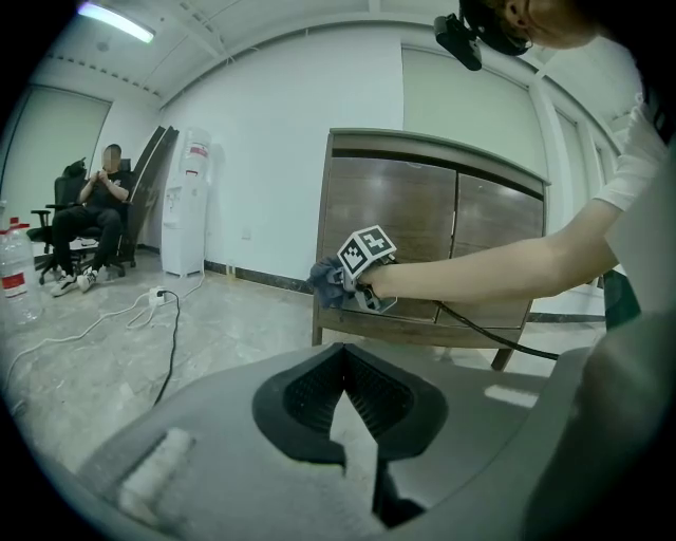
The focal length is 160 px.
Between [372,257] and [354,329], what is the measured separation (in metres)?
0.296

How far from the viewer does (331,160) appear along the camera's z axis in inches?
15.81

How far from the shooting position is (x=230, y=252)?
1153 millimetres

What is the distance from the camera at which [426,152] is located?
34.9cm

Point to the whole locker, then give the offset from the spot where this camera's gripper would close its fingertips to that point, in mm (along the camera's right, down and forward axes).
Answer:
(445, 228), offset (282, -159, 268)

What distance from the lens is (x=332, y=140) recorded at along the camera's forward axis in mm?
391

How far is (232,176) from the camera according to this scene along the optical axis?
1045 millimetres

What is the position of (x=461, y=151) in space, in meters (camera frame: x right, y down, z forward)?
(0.349, -0.331, 0.325)

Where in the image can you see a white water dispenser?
[188,201]

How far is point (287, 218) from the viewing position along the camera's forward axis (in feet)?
3.328

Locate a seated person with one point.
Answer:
(95, 222)

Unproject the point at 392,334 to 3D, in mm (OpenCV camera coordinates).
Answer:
(167, 207, 455)

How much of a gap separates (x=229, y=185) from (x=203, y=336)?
1.161 metres

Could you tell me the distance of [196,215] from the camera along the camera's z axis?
101.7 centimetres

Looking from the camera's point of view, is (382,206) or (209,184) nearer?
(382,206)

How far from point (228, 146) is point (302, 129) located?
70.8 centimetres

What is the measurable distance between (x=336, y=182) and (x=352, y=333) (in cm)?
45.4

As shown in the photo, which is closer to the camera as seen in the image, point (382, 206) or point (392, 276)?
point (392, 276)

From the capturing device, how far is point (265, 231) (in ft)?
3.484

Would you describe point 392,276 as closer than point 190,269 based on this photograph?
Yes
